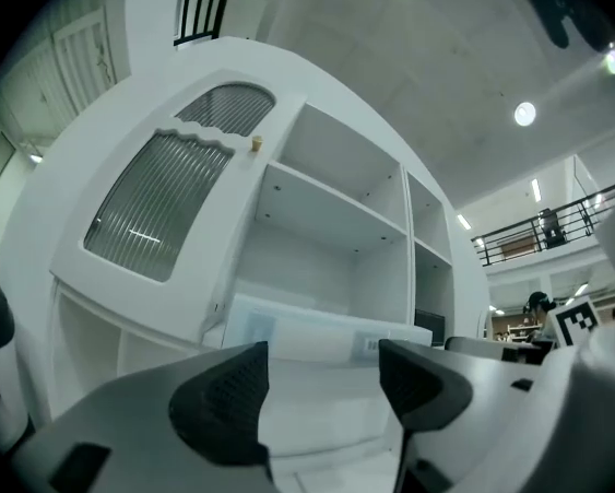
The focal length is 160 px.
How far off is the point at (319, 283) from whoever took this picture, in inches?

21

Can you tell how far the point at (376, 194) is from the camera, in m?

0.63

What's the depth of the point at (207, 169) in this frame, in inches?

10

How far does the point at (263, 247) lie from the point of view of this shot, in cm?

50

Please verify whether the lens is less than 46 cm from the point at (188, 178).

Yes

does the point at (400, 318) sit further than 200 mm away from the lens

Yes

